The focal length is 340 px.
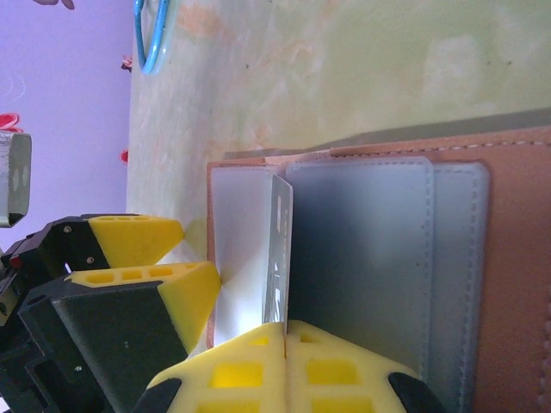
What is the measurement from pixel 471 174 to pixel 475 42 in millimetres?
27

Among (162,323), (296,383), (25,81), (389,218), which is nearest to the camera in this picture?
(296,383)

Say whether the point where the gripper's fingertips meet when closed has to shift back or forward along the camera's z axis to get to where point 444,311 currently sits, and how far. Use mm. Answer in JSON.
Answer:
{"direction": "back", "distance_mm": 21}

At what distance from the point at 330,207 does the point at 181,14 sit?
26.4cm

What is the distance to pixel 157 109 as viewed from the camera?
14.13 inches

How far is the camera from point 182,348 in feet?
0.455

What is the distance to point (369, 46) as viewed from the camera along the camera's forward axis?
0.306ft

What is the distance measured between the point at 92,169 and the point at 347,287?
63.1 centimetres

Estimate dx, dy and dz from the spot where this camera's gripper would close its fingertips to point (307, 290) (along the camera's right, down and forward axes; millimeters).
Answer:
(8, -9, 19)

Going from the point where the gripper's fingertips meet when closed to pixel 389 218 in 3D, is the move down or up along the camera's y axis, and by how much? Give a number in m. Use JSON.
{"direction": "up", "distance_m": 0.034}

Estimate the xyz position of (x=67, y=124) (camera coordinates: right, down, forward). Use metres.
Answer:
(-0.371, -0.146, 0.585)

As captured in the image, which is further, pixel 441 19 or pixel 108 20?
pixel 108 20

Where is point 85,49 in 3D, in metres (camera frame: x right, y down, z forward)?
(-0.344, -0.282, 0.593)

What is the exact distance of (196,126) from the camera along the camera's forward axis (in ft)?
0.771

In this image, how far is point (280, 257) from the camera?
0.121 meters

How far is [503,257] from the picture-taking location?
6.2 cm

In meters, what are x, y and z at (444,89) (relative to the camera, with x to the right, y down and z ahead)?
(0.037, -0.026, 0.074)

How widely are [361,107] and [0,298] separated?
161mm

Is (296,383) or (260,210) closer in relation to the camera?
(296,383)

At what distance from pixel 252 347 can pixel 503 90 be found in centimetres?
7.4

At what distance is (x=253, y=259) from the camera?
5.77 inches

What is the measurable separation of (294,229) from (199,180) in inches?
4.92

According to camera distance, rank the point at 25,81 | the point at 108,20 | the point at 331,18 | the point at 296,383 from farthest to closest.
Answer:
the point at 108,20, the point at 25,81, the point at 331,18, the point at 296,383

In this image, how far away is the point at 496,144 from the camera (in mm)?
63

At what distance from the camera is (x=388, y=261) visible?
0.272ft

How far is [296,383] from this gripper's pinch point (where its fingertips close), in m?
0.032

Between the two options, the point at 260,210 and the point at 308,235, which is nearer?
the point at 308,235
